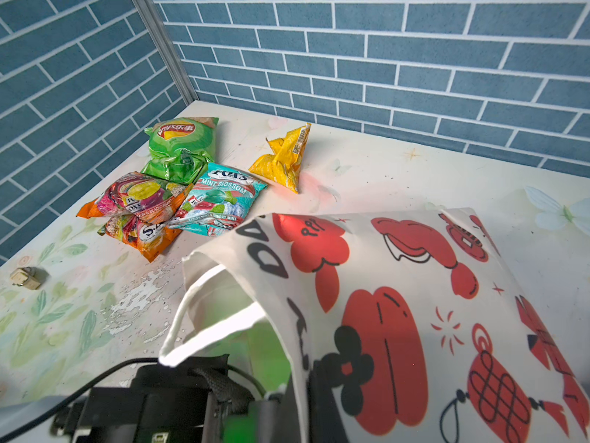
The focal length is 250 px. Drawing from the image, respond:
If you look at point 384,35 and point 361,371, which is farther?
point 384,35

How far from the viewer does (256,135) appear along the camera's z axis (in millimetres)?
614

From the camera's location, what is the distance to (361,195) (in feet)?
1.496

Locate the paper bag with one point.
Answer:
(404,306)

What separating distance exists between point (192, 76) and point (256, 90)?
23.3cm

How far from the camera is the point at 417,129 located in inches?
20.07

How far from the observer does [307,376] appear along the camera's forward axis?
0.080 metres

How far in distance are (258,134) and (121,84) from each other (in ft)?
1.211

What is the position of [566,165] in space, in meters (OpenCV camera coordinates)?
(0.472, -0.092, 0.416)

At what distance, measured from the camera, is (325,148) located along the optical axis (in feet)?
1.788

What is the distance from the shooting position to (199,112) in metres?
0.730

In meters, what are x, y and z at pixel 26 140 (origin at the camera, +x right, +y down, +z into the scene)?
(-0.545, -0.153, 0.540)

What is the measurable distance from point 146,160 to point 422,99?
0.627 m

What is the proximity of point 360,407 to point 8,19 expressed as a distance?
0.770 meters

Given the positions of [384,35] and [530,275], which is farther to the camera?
[384,35]

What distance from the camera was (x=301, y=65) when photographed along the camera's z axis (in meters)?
0.549

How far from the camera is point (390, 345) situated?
0.116m

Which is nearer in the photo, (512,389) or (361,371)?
(361,371)
